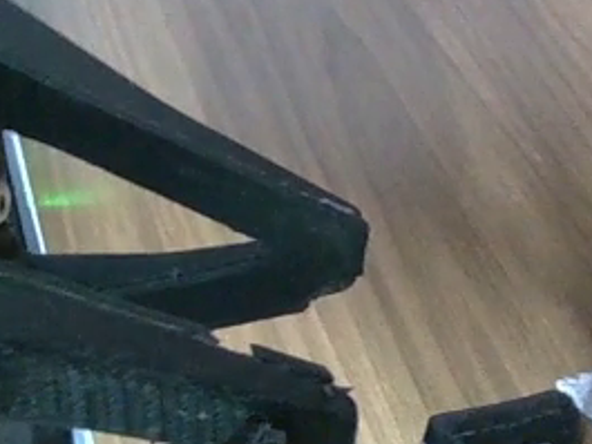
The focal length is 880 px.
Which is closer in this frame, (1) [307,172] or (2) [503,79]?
(2) [503,79]

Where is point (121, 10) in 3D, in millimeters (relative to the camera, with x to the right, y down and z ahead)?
(-48, -59, 251)

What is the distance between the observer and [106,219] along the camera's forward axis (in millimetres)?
252

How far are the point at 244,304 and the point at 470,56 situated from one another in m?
0.054

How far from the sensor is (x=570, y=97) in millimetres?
124

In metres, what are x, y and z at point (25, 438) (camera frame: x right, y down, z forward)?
(-0.072, 0.059, 0.259)

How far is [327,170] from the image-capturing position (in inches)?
6.75

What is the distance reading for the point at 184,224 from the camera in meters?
0.218

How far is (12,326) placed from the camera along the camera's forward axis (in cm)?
8.8

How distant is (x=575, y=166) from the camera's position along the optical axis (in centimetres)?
12.3

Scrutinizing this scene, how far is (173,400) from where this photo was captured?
0.302 ft

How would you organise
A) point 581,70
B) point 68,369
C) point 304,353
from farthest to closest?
point 304,353, point 581,70, point 68,369

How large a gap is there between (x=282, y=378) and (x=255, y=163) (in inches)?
1.58

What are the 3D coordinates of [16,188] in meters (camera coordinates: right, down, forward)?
(-0.090, -0.012, 0.306)

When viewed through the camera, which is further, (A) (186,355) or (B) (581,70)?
(B) (581,70)

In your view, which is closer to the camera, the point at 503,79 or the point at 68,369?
the point at 68,369

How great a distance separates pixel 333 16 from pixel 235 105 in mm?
37

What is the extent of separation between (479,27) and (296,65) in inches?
2.03

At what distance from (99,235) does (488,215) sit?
0.145m

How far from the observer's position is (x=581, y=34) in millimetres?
123

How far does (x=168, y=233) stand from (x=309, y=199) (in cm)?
10.0

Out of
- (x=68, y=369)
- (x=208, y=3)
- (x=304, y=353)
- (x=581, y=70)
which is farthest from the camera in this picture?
(x=208, y=3)

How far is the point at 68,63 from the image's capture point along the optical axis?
0.421 ft
